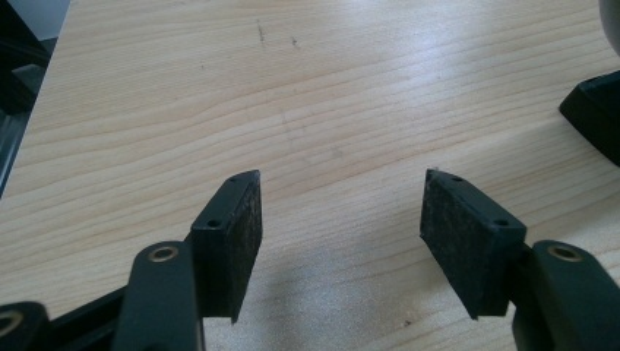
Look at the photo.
Query: What distance separates the spot at <262, 151> from the camera? Give it in mm. Number only.
Result: 164
Query: At what distance from the camera does the spot at <568, 91> appear? Give it in mm. Number only.
Result: 173
Query: Say how much deeper the spot at <366, 41> sits than the spot at <41, 152>. Give it in mm. Number only.
Result: 36
Query: Depth to the spot at <307, 234>, please. Give it in mm. Number only.
Result: 136
Query: So how far is the spot at <262, 151> from the spot at <370, 98>? Give it in mm. Number only.
Result: 69
